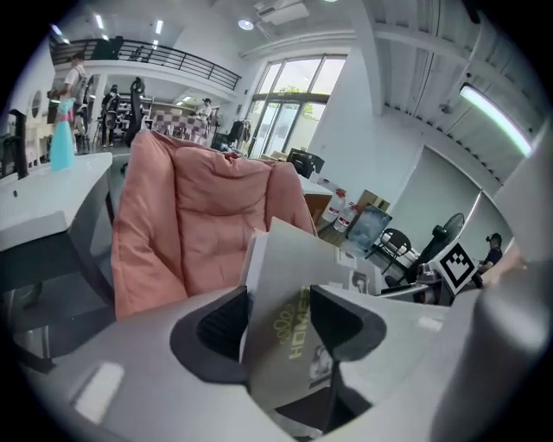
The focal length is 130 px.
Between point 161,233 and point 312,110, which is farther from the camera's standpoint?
point 312,110

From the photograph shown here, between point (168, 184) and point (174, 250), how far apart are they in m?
0.180

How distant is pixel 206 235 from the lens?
0.400 metres

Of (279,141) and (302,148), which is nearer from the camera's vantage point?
(302,148)

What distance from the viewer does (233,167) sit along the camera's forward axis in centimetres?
40.5

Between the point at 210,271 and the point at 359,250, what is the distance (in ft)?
7.986

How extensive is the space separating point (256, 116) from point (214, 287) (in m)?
5.421

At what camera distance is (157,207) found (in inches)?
9.55

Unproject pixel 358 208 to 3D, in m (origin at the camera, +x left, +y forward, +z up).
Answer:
(-1.572, 2.315, 0.291)

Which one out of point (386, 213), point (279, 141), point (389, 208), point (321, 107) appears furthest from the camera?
point (279, 141)

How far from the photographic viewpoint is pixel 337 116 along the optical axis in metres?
2.368

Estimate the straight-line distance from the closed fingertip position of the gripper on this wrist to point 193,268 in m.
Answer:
0.367

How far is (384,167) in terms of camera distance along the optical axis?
6.778ft

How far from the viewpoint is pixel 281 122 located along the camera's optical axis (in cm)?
349.0

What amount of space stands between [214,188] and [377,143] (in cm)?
316.3

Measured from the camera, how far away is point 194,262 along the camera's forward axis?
0.353 metres

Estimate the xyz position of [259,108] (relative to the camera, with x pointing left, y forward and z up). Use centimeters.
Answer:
(66.0, 376.5, 415.0)

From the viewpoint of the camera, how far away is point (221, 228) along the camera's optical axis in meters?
0.445

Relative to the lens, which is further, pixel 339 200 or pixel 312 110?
pixel 312 110

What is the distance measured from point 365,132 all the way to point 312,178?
2367 millimetres

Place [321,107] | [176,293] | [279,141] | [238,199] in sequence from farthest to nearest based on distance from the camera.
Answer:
[279,141], [321,107], [238,199], [176,293]

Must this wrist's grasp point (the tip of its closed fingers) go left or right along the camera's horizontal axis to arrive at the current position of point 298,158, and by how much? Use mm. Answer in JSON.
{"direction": "right", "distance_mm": 372}

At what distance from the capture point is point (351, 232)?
2.259 metres

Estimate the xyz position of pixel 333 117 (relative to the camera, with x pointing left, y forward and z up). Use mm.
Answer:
(-1292, 2428, 2483)

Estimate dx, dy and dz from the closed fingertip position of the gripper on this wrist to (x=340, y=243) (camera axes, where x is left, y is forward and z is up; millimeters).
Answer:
(-972, 1794, -256)

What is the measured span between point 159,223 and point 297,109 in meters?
4.456

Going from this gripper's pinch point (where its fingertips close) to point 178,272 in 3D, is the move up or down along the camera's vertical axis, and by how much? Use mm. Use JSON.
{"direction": "down", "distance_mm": 80}
